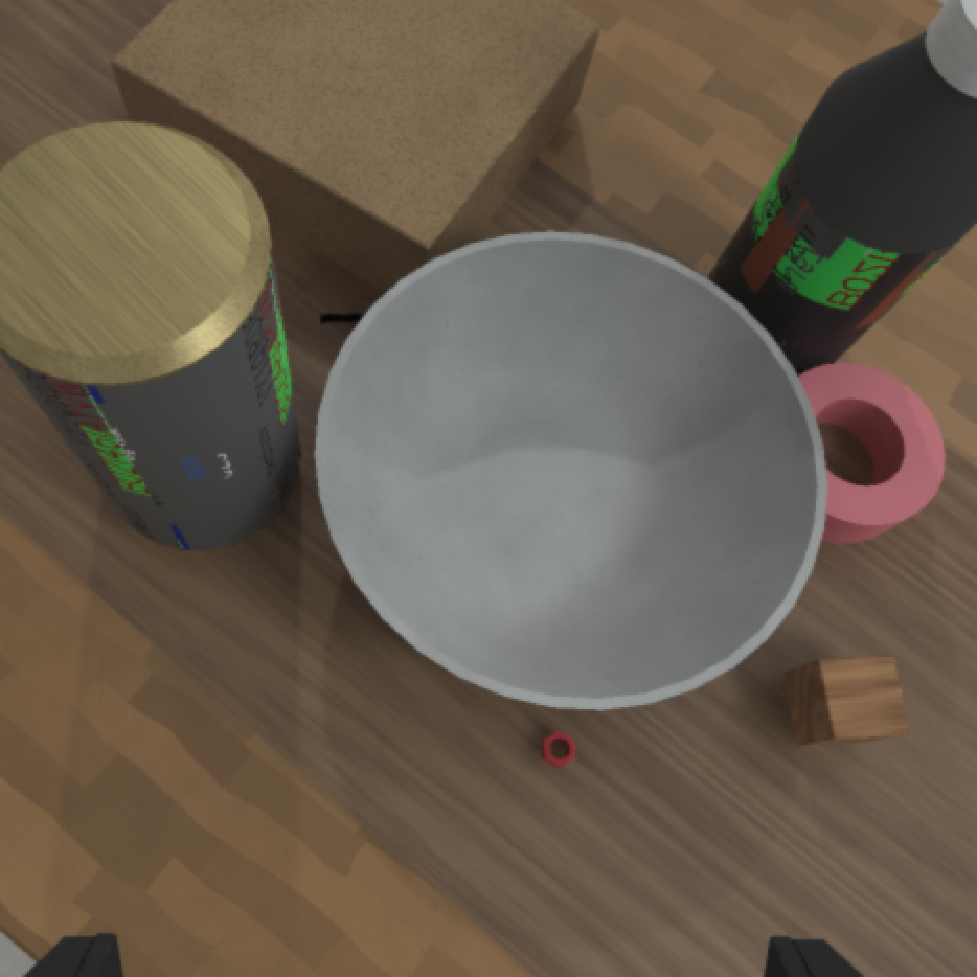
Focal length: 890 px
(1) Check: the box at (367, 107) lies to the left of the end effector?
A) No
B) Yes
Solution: B
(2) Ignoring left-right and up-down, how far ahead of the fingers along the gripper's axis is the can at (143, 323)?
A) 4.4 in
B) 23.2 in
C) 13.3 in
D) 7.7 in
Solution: A
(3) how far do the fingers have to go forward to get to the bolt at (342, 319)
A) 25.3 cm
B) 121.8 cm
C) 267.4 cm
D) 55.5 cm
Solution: A
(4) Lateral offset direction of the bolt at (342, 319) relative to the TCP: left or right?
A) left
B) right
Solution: A
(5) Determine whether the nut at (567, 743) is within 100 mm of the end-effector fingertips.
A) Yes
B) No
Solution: B
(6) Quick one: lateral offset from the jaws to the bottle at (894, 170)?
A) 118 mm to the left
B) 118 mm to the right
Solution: B
